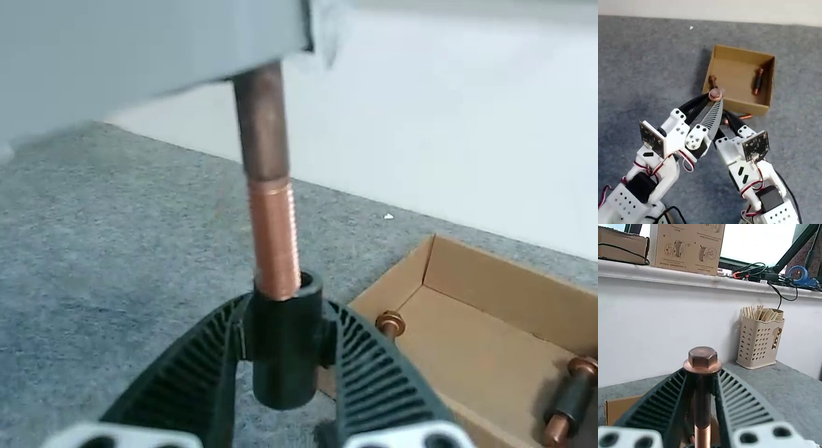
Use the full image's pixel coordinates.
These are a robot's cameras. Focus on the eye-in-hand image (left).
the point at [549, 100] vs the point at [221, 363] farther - the point at [549, 100]
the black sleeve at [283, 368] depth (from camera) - 111 millimeters
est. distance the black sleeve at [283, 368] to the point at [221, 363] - 21 millimeters
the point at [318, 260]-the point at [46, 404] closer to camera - the point at [46, 404]
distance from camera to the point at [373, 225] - 457 millimeters
